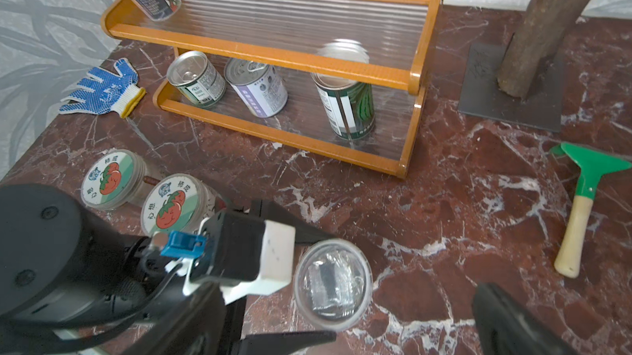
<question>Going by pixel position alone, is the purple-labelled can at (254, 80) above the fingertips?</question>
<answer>Yes.</answer>
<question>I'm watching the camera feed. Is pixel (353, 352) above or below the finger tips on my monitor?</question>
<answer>In the frame, pixel (353, 352) is below the finger tips.</answer>
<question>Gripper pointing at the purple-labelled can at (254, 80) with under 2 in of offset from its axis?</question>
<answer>no</answer>
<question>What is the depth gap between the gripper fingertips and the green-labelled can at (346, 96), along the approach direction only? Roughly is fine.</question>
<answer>Around 26 cm forward.</answer>
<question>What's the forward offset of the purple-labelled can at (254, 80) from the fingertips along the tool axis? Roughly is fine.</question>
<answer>34 cm from the fingertips.</answer>
